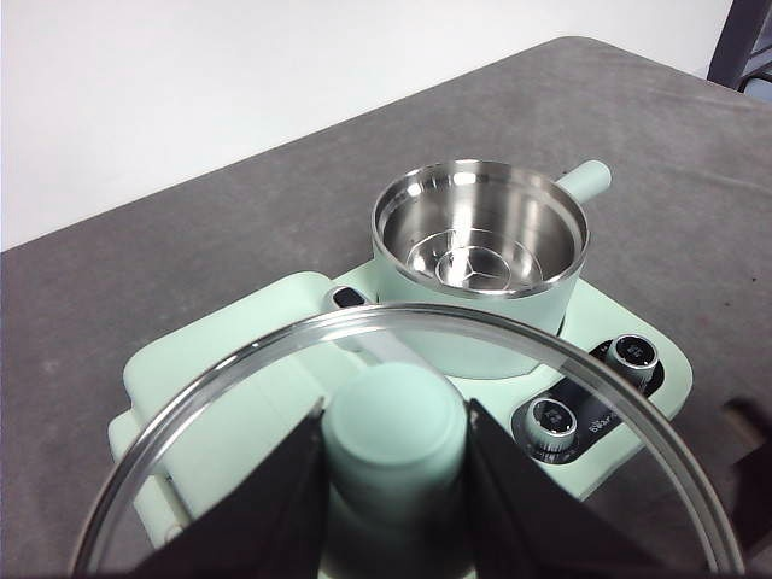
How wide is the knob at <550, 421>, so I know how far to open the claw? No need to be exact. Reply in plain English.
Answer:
Around 3 centimetres across.
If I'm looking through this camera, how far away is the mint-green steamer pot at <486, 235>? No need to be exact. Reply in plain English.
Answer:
About 46 centimetres.
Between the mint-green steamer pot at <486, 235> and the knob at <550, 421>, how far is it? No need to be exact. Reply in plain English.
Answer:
~17 centimetres
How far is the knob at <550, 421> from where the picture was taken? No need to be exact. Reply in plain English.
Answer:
Close to 35 centimetres.
